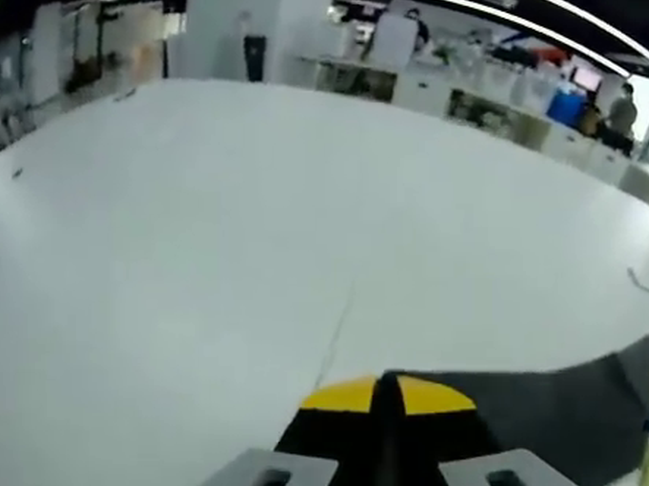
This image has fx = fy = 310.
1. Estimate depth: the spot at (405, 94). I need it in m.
about 1.993 m
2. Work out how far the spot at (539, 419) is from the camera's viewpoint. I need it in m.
about 0.165 m
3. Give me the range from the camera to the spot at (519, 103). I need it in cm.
about 179.6 cm
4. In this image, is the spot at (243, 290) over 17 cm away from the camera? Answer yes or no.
yes
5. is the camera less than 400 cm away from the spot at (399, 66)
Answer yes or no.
yes
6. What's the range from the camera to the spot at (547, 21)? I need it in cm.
about 376.9 cm
